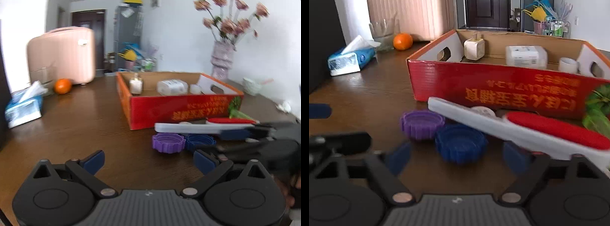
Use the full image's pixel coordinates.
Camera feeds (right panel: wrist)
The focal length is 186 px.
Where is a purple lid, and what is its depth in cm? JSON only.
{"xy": [423, 124], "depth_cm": 20.9}
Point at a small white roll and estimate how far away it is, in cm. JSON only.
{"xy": [568, 65], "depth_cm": 33.6}
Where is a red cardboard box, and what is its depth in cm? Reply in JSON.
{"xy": [507, 86], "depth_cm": 23.1}
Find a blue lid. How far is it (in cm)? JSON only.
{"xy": [461, 145], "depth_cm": 17.9}
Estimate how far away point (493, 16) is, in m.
4.361
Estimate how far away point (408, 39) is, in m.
0.547
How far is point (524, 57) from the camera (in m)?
0.343
